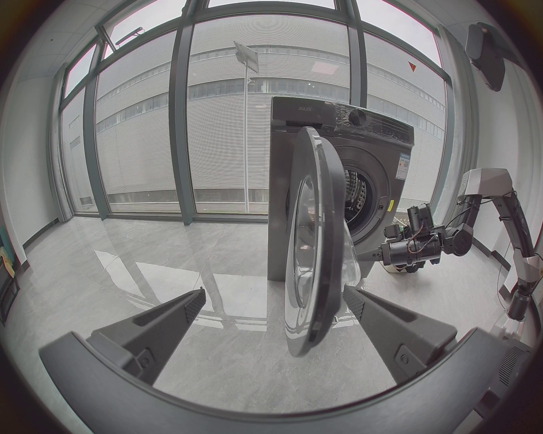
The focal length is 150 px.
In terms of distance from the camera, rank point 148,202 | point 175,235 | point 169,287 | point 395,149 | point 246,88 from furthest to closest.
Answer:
point 148,202
point 175,235
point 246,88
point 169,287
point 395,149

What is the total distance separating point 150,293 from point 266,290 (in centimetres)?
64.1

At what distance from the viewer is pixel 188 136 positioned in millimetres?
1085

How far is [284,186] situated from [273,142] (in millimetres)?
158

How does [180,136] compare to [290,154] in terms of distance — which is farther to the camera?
[180,136]

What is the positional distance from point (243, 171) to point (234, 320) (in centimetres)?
108.2

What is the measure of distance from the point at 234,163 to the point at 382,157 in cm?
107.3

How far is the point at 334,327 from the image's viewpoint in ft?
1.70

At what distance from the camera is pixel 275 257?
26.28 inches

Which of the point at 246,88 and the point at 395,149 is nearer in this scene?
the point at 395,149

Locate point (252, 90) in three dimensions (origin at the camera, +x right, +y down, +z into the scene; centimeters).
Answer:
(-14.5, -98.9, 92.9)

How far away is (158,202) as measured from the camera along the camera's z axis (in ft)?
4.38

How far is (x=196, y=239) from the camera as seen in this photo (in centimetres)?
109.0

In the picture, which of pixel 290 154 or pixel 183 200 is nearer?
pixel 290 154

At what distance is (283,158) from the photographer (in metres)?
0.48

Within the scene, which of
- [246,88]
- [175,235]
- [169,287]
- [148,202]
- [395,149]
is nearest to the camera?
[395,149]

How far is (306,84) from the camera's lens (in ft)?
2.92

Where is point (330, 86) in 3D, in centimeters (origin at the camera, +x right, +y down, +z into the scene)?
(48.0, -104.9, 88.4)

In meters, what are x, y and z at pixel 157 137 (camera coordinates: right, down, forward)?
(-1.047, -0.734, 1.052)

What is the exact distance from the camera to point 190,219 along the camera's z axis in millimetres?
1308

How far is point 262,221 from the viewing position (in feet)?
4.49

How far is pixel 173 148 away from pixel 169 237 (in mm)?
738

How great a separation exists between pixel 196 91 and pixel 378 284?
1.93 metres
